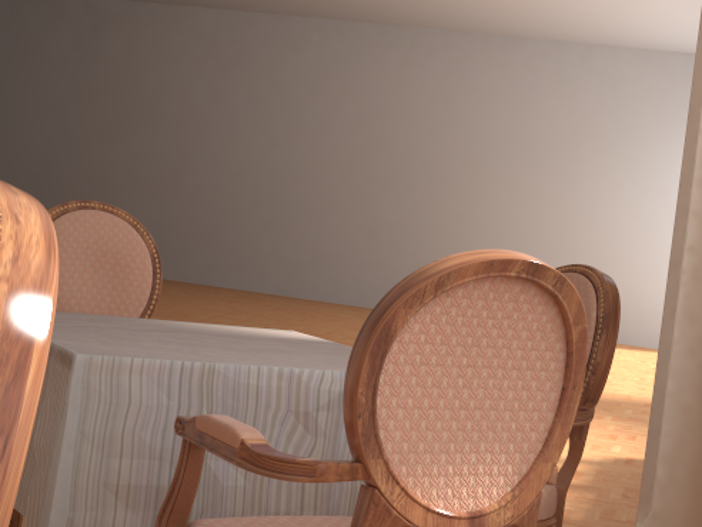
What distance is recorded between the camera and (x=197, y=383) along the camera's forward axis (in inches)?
85.7

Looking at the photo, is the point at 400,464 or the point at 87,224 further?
the point at 87,224

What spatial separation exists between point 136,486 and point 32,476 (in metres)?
0.21

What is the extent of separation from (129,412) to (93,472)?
0.36ft

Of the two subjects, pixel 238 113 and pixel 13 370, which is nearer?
pixel 13 370

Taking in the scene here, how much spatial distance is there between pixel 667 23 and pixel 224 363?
13.7 metres

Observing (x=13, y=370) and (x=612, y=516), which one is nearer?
(x=13, y=370)

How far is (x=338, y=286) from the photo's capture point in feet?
58.9

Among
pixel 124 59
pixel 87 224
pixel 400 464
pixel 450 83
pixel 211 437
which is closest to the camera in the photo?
pixel 400 464

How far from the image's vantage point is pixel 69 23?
755 inches

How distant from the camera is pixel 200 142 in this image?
18.6 metres

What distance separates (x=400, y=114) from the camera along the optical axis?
17755mm

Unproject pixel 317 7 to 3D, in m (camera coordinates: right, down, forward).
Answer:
(-0.45, -3.49, 17.27)

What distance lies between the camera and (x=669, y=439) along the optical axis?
2712 millimetres

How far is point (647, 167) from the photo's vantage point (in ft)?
55.1

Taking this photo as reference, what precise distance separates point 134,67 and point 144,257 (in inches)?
627

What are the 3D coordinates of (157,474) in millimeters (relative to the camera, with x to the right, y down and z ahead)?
(-320, 351, 2149)

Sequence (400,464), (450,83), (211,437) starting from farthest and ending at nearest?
(450,83)
(211,437)
(400,464)

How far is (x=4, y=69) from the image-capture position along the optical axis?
19.4 metres

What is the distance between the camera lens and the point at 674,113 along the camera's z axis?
16703 millimetres

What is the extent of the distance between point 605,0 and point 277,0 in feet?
16.2

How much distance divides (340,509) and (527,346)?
661 millimetres

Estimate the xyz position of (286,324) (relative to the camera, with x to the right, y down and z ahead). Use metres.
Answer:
(-0.64, 0.61, 12.64)
